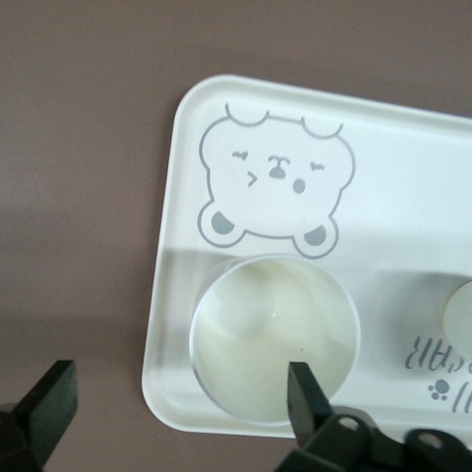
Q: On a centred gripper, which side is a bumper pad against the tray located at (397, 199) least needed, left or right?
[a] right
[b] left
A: [b]
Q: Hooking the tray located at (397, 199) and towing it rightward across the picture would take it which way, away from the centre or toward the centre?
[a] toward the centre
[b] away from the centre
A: [b]
